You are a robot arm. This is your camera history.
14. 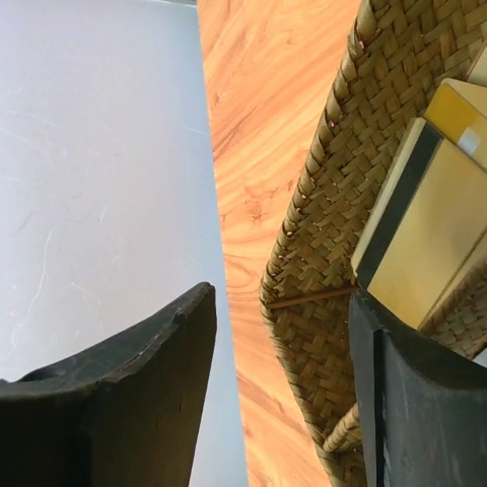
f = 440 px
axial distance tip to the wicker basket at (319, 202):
2.1 inches
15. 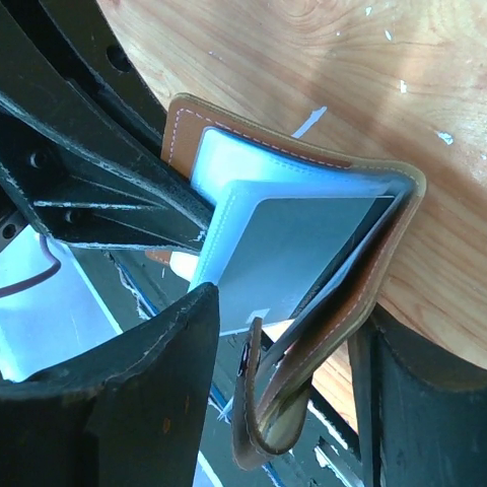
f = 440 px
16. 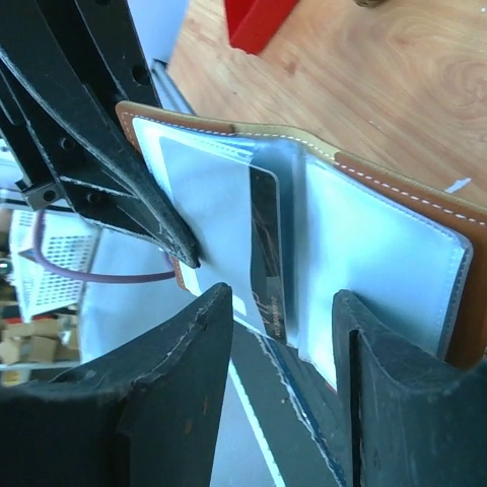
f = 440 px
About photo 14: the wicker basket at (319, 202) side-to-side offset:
0.6 inches to the right
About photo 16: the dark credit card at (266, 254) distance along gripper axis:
0.5 inches
